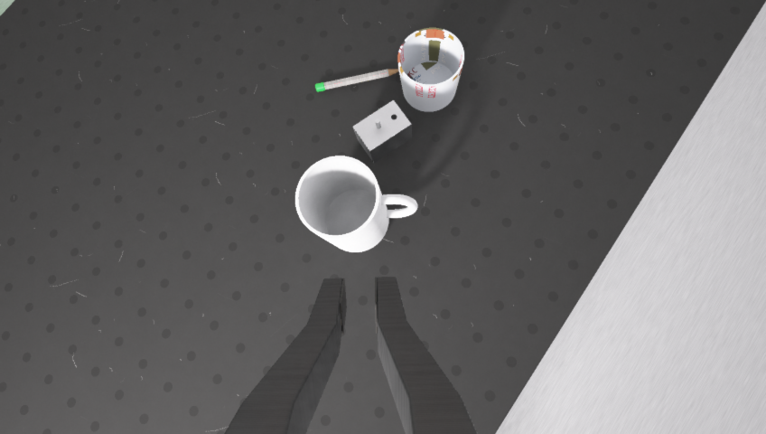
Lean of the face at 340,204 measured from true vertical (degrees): 90
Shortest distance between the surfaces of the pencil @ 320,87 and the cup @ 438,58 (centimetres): 0.8
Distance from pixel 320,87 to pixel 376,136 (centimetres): 12.6
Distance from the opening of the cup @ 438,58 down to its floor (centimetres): 6.0
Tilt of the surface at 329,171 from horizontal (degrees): 90
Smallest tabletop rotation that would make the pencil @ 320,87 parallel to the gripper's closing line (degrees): 8
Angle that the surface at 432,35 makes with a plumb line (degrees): 1
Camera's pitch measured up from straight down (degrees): 13
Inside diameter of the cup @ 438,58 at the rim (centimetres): 7.3
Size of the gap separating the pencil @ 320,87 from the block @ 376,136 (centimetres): 5.7
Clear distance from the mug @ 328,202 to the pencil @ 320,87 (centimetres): 14.5
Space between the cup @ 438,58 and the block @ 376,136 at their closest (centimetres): 2.2
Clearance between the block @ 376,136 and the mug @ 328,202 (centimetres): 3.6
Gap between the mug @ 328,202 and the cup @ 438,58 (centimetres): 12.4
